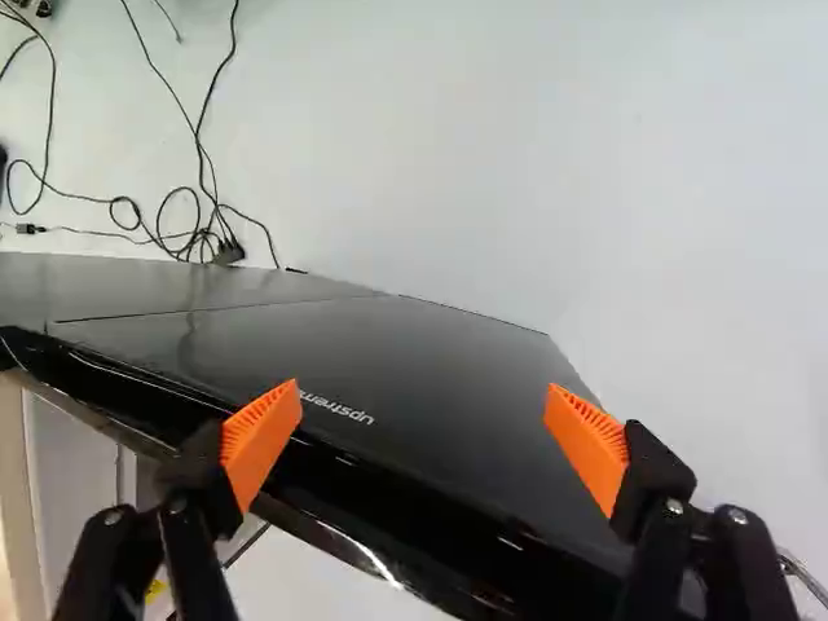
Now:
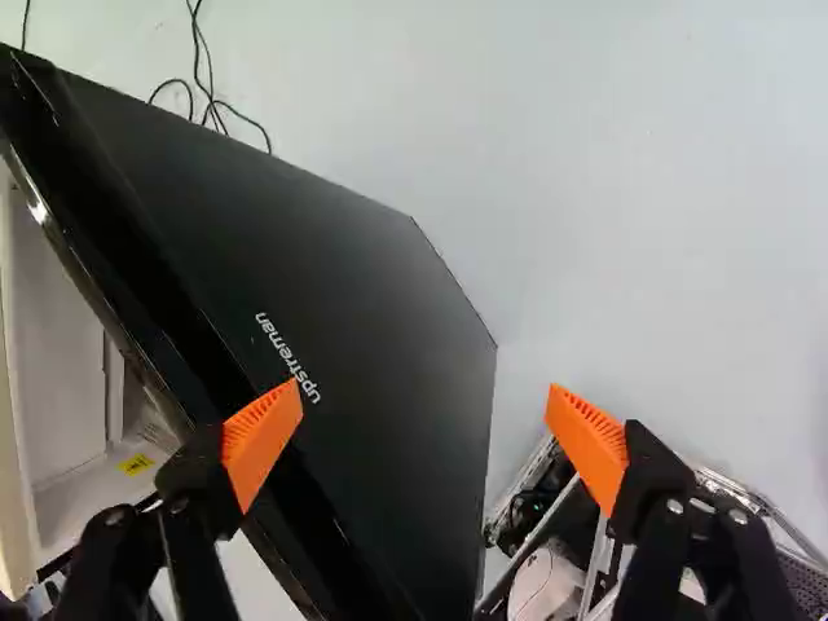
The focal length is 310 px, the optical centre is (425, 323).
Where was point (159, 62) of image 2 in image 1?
[166, 173]
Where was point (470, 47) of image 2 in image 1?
[439, 146]
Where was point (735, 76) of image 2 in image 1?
[687, 149]
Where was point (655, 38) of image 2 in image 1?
[605, 124]
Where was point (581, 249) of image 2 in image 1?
[563, 315]
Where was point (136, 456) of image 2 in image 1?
hidden
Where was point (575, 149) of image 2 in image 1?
[544, 226]
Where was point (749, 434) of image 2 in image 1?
[761, 487]
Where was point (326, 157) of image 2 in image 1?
[320, 247]
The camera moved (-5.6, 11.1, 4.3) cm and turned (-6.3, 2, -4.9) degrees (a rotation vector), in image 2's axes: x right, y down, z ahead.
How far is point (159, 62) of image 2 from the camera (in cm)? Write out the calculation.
In image 1: (166, 173)
Lens distortion: too large to triangulate
Estimated depth ≈ 101.8 cm
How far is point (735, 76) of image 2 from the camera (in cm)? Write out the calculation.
In image 1: (687, 149)
Lens distortion: too large to triangulate
Estimated depth ≈ 65.7 cm
